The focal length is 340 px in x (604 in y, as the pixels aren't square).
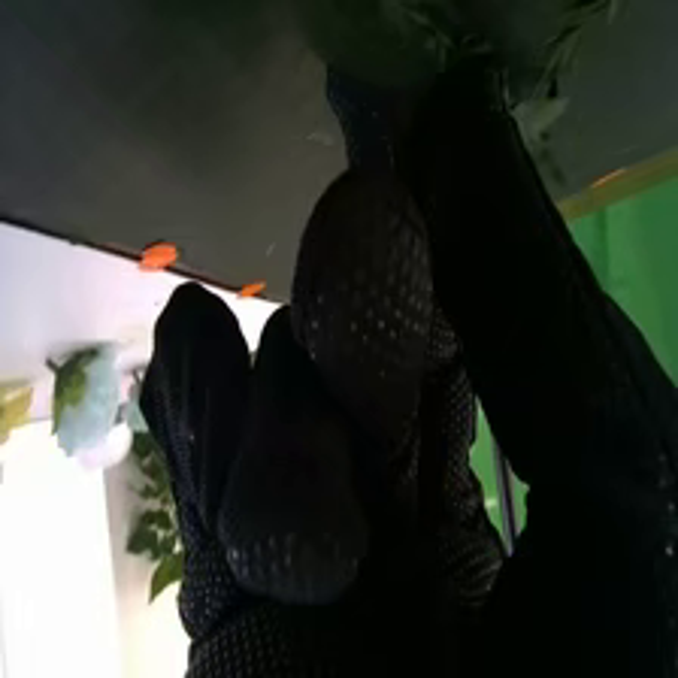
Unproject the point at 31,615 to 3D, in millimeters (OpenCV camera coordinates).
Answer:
(-2416, 1224, 2646)

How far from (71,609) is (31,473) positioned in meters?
0.682

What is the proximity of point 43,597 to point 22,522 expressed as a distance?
376 millimetres

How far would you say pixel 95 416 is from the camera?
0.221 metres

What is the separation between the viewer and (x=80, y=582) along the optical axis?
262.9cm

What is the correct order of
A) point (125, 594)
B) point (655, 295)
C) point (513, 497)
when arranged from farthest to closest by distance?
point (125, 594) → point (655, 295) → point (513, 497)

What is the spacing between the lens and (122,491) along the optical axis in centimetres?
271.5

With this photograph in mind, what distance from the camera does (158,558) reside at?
9.290 ft

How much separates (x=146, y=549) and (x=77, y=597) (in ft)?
1.657

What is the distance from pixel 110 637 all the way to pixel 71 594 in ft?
1.212

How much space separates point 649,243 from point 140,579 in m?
3.328

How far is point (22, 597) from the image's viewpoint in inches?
104.53

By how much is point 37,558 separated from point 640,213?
3.878 m

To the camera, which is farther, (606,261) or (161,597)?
(161,597)

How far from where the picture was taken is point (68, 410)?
0.215 metres

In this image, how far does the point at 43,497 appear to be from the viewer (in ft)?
8.744

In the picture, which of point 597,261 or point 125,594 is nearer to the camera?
point 597,261

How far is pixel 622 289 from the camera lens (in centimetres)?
110.3

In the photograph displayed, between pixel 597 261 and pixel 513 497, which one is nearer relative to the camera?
pixel 513 497

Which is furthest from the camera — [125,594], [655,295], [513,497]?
[125,594]

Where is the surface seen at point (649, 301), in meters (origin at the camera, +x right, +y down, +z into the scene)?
(0.967, -0.063, 1.068)

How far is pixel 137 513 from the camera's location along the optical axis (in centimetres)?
276.5

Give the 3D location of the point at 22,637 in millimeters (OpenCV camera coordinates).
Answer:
(-2481, 1314, 2645)
